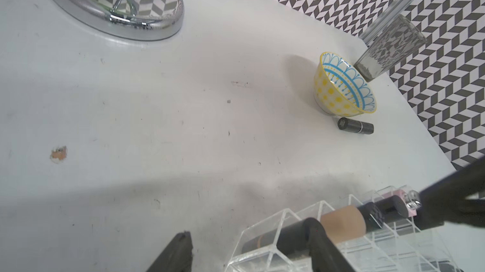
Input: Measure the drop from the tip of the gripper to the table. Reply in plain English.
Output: I'd estimate 9.3 cm.
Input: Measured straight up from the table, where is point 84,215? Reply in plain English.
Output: It's 0.0 cm up.
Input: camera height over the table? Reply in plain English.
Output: The camera is at 18.6 cm.
